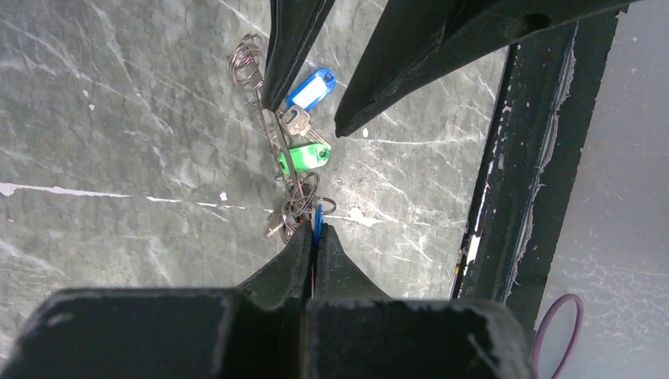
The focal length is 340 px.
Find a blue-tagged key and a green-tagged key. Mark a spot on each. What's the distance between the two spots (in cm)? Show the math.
Blue-tagged key: at (316, 87), depth ≈ 29.6 cm
Green-tagged key: at (310, 155), depth ≈ 30.6 cm
Gap across the image ≈ 5.9 cm
Depth gap = 30.6 − 29.6 = 1.0 cm
Straight-line distance = √(gap across the image² + depth gap²) = √(5.9² + 1.0²) = 6.0 cm
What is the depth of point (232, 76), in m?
0.285
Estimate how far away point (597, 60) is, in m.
0.364
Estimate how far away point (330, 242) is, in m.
0.118
